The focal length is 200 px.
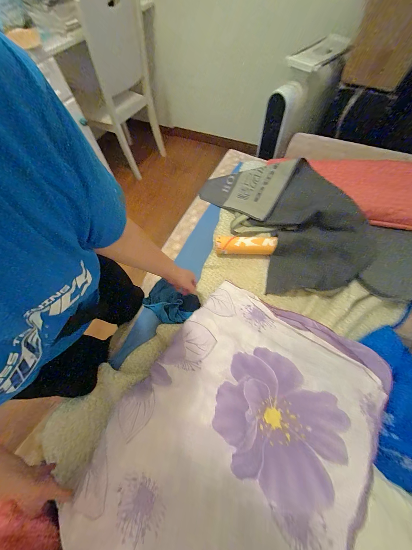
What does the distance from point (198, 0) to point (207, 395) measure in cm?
154.4

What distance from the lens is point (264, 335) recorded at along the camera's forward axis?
61.2cm

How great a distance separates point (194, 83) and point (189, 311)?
1558mm

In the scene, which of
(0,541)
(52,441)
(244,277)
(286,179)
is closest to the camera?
(0,541)

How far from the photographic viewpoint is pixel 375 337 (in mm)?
656

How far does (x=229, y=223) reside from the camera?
3.003 ft

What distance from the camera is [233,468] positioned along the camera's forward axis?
455 mm

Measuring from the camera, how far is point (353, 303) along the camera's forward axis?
0.68 meters

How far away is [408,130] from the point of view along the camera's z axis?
1069mm

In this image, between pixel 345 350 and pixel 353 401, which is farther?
pixel 345 350

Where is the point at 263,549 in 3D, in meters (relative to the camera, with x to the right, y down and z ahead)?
(0.108, 0.518, 0.386)

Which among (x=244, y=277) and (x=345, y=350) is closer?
(x=345, y=350)

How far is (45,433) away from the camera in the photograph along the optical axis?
54.5 centimetres

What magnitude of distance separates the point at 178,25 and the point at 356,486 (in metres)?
1.90

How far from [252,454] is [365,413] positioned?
0.941ft

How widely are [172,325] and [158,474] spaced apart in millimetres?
343

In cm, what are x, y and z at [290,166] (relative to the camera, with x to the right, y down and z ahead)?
(36.6, -47.1, 88.3)

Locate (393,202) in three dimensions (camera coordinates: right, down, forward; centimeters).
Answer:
(70.5, -27.2, 76.9)

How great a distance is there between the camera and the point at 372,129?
115.0cm

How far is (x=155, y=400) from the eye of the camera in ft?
1.67

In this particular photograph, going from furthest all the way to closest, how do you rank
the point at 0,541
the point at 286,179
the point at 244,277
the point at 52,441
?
1. the point at 286,179
2. the point at 244,277
3. the point at 52,441
4. the point at 0,541

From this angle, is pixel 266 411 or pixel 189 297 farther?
pixel 189 297

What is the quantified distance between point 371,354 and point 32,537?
0.89 metres
